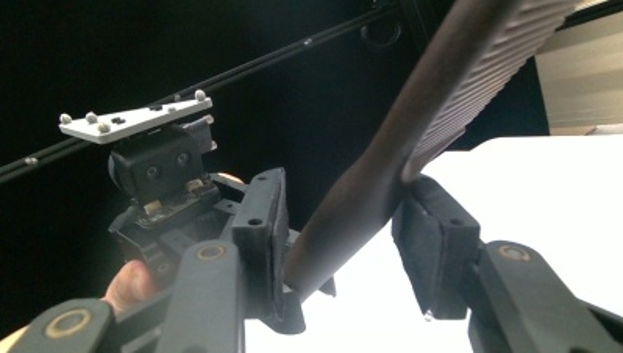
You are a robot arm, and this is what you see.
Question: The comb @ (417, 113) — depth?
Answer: It's roughly 6.7 centimeters from the lens.

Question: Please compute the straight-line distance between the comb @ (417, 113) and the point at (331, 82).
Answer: Close to 130.3 centimeters.

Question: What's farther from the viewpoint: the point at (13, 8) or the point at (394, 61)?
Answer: The farther one is the point at (394, 61).

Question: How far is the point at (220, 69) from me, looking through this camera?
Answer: It's 113.3 centimeters away.

